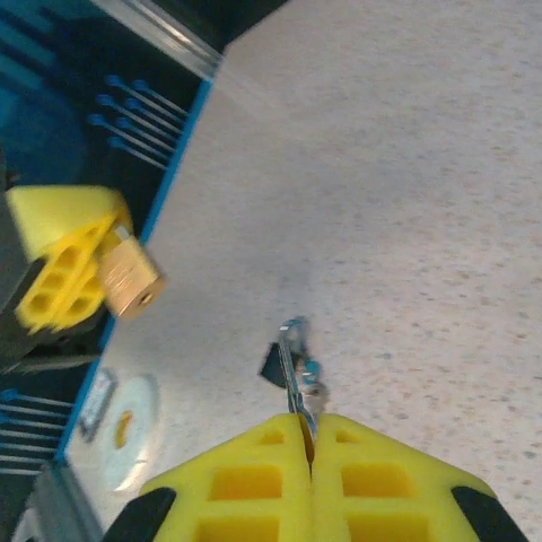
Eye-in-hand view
How far does the brass lock lie from the point of view of this shot?
A. 8.2 centimeters
B. 17.5 centimeters
Answer: B.
Any idea how wide the brass lock is?
A. 6.7 centimeters
B. 3.9 centimeters
C. 2.3 centimeters
D. 11.4 centimeters
Answer: C.
